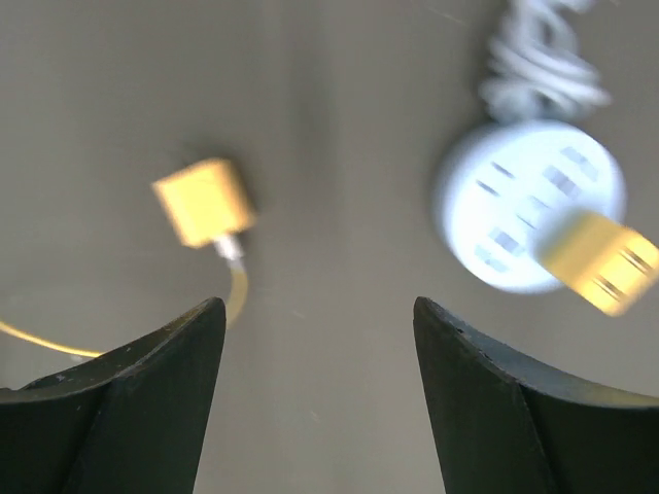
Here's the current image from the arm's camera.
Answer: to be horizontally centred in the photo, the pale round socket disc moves left.
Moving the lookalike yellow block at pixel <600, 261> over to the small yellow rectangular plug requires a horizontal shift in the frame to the left.
